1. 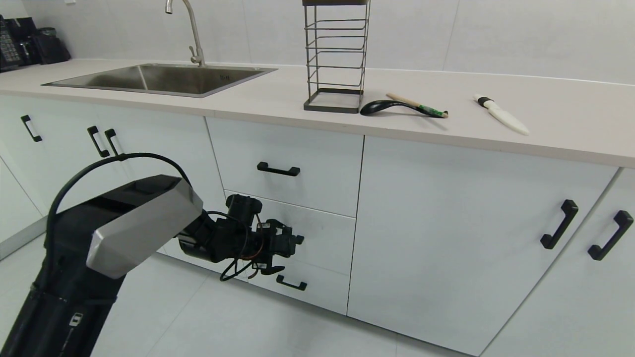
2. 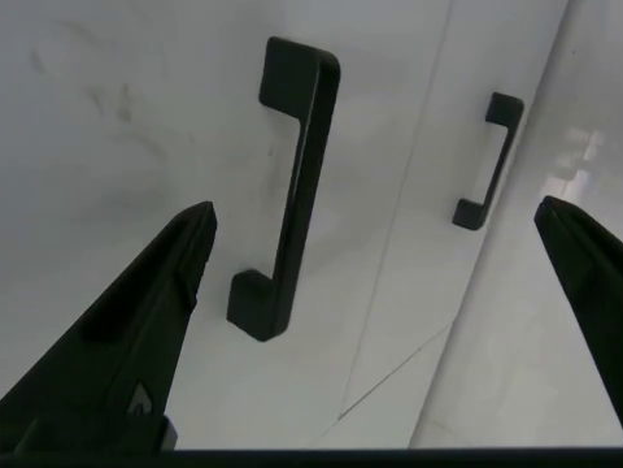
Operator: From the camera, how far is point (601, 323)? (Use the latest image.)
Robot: 9.3 centimetres
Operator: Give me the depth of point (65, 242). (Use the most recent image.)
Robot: 10.8 centimetres
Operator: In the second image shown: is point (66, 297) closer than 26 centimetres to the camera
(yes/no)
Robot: Yes
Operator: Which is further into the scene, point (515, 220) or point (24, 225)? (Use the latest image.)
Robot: Point (515, 220)
